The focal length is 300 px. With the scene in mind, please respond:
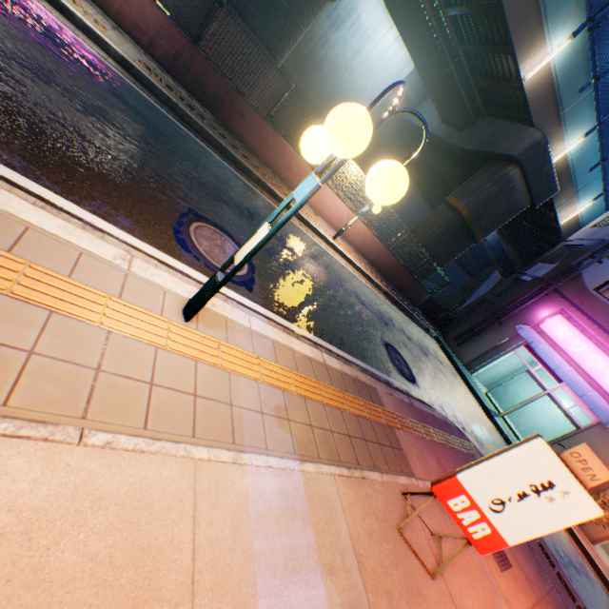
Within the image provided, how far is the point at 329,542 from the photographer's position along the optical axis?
7.95 feet

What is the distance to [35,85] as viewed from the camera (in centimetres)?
375

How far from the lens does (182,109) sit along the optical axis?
723cm

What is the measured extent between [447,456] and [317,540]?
14.4 ft

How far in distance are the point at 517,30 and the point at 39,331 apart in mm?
17061

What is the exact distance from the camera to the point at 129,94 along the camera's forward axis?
588 centimetres

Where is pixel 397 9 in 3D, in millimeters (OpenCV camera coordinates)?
(4120, -13122, 13523)

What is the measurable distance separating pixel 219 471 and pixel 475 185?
18.0 metres

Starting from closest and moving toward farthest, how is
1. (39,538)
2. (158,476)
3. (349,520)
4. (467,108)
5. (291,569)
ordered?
(39,538) < (158,476) < (291,569) < (349,520) < (467,108)

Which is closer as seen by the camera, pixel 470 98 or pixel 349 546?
pixel 349 546

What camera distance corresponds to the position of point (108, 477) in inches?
63.4

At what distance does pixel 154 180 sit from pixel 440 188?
41.5 meters

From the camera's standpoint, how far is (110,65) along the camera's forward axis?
6.12 m

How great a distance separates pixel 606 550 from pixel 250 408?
63.4ft

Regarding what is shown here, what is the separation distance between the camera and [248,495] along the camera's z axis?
84.9 inches

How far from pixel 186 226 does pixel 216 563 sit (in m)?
3.81

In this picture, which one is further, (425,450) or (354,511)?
(425,450)

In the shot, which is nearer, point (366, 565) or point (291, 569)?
point (291, 569)

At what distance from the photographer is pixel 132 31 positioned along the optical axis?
754 cm

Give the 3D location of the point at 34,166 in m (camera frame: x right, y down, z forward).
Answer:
(-2.56, -1.31, 2.89)

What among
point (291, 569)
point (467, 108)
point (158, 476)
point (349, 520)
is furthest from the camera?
point (467, 108)

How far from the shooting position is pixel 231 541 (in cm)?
187

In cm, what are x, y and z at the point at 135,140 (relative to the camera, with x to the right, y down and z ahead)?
(-268, -260, 483)
